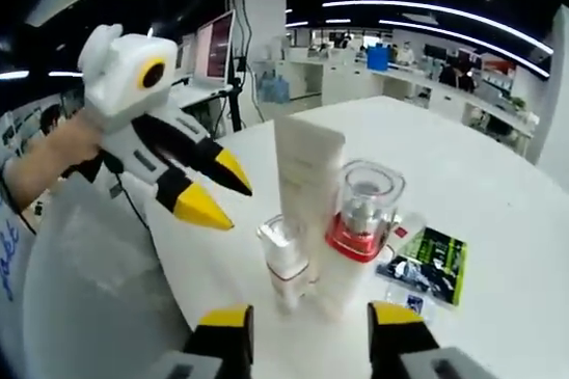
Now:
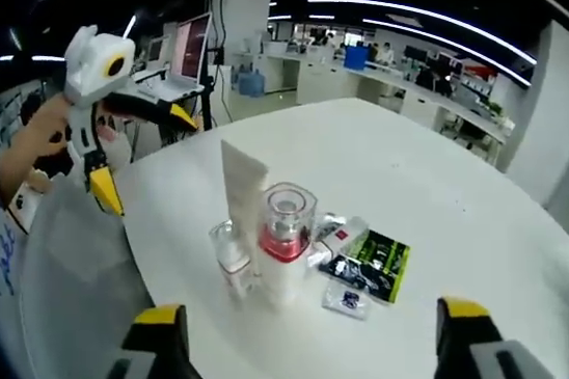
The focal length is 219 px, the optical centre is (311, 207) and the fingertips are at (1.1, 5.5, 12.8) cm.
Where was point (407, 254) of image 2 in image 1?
[465, 252]
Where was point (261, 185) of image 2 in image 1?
[333, 161]
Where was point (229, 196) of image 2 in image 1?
[285, 183]
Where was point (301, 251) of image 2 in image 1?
[381, 246]
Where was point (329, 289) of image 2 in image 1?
[389, 293]
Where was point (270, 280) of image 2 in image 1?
[332, 286]
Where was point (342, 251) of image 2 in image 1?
[401, 251]
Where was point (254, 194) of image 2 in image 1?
[323, 175]
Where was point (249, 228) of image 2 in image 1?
[312, 222]
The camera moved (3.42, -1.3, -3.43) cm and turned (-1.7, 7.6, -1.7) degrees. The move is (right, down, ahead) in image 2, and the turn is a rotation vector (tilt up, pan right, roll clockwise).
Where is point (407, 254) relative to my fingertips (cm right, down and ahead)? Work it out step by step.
In image 1: (465, 252)
Lens distortion: too large to triangulate
Depth ≈ 33.3 cm
Right of the camera ≈ 15.9 cm
Down from the camera ≈ 7.8 cm
From the fingertips = (right, down, depth) − fingertips = (15.9, 7.8, 33.3) − (1.1, 5.5, 12.8) = (14.8, 2.3, 20.5) cm
Would closing now pinch that exact spot? no
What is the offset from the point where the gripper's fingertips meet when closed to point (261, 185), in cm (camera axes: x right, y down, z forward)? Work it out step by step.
In image 1: (333, 161)
Lens distortion: small
With the camera's turn undone = (333, 161) rotated by (1.7, -7.6, 1.7) degrees = (305, 155)
Shift in x = 305 − 261 = 44 px
Pixels from centre = 305 − 311 = -6 px
Depth = (focal length × move right − pixels from centre × move ahead) / shift = (219 × 3.42 − (-6) × (-3.43)) / 44 = (748.98 − 20.58) / 44 = 728.4 / 44 = 16.6 cm
Right of the camera = (x − centre x) × depth / focal length = (261 − 311) × 16.6 / 219 = -3.8 cm
Down from the camera = (y − centre y) × depth / focal length = (185 − 207) × 16.6 / 219 = -1.7 cm
From the fingertips = (right, down, depth) − fingertips = (-3.8, -1.7, 16.6) − (1.1, 5.5, 12.8) = (-4.9, -7.2, 3.8) cm
Would closing now pinch that exact spot? no
